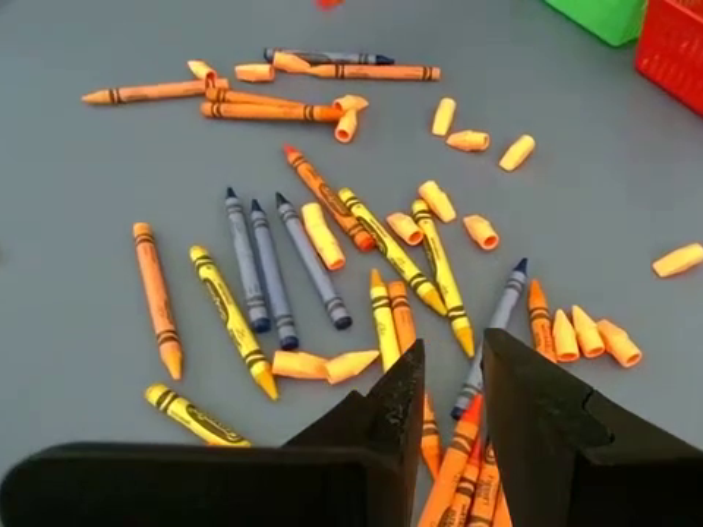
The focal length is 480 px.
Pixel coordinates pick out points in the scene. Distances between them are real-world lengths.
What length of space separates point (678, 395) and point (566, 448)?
0.622ft

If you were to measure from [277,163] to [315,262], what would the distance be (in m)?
0.081

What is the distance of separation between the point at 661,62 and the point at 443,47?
153mm

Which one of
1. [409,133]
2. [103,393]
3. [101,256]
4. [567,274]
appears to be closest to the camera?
[103,393]

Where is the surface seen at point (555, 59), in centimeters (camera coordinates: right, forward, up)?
(15.2, 34.1, 15.3)

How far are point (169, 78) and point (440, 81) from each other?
0.189m

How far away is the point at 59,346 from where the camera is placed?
0.763 feet

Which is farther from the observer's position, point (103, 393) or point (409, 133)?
point (409, 133)

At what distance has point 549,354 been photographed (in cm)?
20.8

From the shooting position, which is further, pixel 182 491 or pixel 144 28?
pixel 144 28

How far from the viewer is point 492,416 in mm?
88

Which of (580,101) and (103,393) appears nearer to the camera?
(103,393)

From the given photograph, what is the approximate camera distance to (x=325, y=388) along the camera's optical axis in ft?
0.699

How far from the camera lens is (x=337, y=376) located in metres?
0.211

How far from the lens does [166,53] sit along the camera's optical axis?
35.8 centimetres

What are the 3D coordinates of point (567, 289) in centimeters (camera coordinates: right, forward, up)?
(11.1, 23.4, -1.3)

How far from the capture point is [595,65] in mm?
336

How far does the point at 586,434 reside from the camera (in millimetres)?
58

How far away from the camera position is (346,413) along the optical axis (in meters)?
0.064

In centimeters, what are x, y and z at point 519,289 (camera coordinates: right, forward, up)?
(8.3, 22.7, -1.3)

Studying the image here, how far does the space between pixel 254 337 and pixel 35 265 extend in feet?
0.412

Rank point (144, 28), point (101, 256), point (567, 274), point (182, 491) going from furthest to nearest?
1. point (144, 28)
2. point (101, 256)
3. point (567, 274)
4. point (182, 491)

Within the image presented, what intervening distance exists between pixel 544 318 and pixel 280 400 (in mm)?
127
